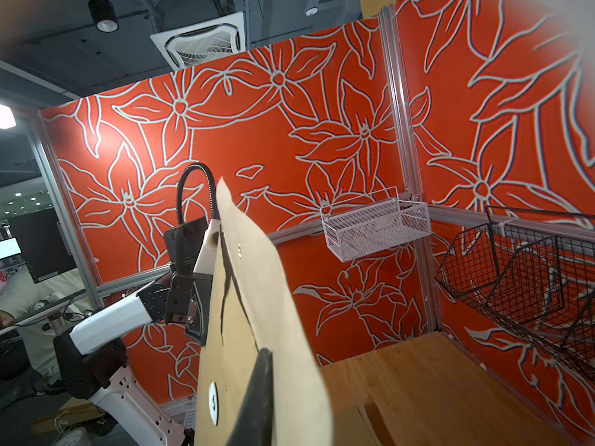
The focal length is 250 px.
Looking at the spot at pixel <519, 292> and the spot at pixel <188, 345>, the camera sits closer to the spot at pixel <519, 292>.
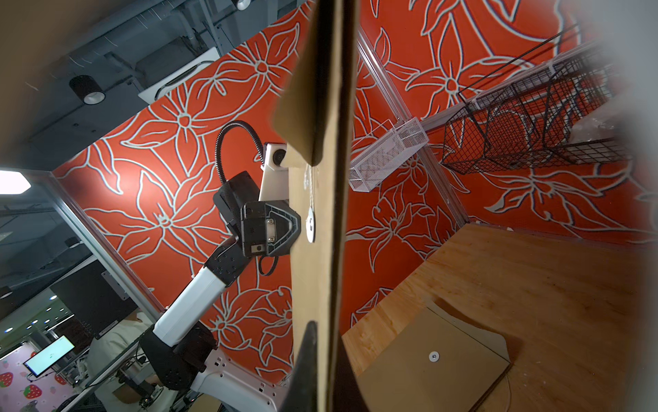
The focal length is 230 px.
Looking at the spot at pixel <440, 41> and the spot at pixel <139, 205>, the camera sits closer to the spot at pixel <440, 41>.
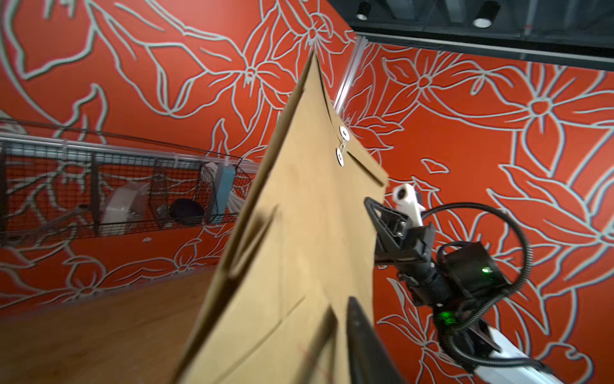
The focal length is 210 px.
Looking at the spot at pixel <400, 322> and the spot at pixel <220, 57>, the camera sits closer to the spot at pixel <220, 57>.
